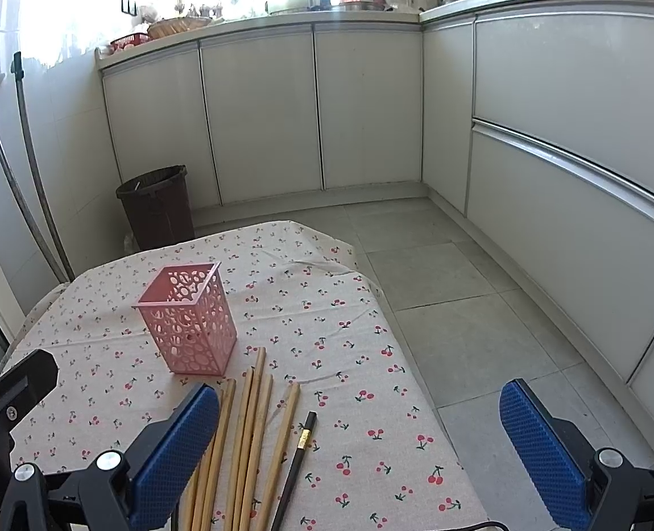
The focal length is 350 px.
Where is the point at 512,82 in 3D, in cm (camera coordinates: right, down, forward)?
(43.0, -45.2, 67.2)

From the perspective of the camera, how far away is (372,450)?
10.56 inches

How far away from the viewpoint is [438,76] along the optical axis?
104.9 cm

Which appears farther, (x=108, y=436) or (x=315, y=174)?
(x=315, y=174)

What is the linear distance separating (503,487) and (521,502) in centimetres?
4.3

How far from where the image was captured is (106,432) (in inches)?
11.48

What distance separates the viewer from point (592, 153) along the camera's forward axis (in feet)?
1.583

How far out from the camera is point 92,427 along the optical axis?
296 millimetres

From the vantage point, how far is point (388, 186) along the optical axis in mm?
1403

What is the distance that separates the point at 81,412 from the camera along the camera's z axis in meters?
0.314

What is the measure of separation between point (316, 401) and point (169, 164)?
3.918ft

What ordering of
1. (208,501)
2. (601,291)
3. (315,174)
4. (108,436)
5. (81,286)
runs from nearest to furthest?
(208,501) < (108,436) < (601,291) < (81,286) < (315,174)

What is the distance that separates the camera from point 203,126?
1.167m

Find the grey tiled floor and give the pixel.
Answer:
(439, 277)

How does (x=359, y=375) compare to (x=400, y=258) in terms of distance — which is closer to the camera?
(x=359, y=375)

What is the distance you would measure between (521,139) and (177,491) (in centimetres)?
87.7

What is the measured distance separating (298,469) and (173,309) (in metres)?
0.187

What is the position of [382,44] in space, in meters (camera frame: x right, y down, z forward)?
(0.182, -0.818, 1.092)
